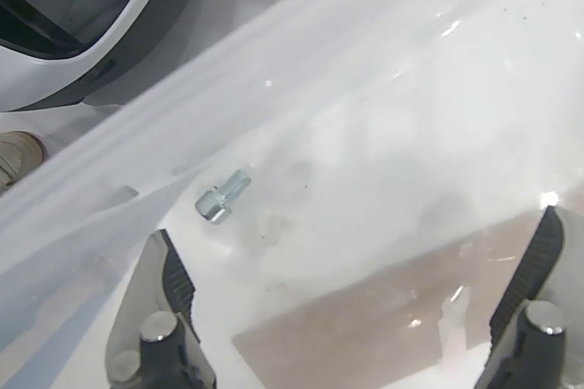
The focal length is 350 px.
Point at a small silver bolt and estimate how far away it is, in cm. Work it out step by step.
Pixel: (213, 202)
Edge pixels: (203, 217), (246, 174)
Span in pixels = √((246 - 203)² + (217 - 174)²) = 61 px
Actual span ≈ 2.5 cm
Distance from the camera = focal length × actual span / span in pixels = 350 × 2.5 / 61 = 14.3 cm
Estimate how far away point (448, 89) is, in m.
0.135
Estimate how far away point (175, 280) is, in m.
0.096
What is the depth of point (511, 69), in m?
0.135
